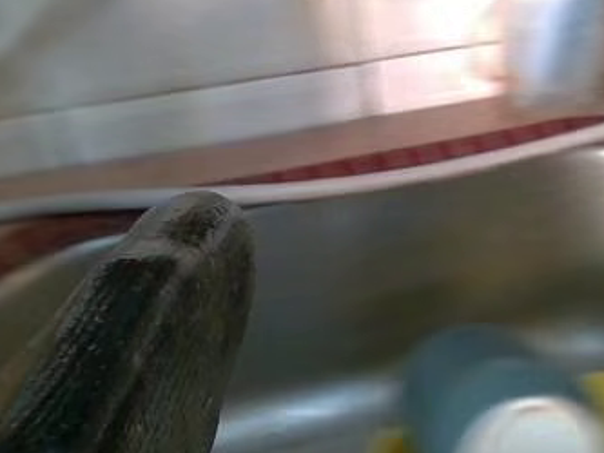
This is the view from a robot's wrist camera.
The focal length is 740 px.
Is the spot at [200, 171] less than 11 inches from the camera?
No.
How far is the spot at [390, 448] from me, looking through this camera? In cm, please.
Looks like 33.8 centimeters.
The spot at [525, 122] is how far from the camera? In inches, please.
It's 16.4 inches away.
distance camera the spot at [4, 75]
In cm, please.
It's 42.3 centimeters away.
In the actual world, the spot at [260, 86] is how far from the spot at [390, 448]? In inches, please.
Estimated: 8.8 inches.
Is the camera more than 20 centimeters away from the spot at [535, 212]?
Yes.
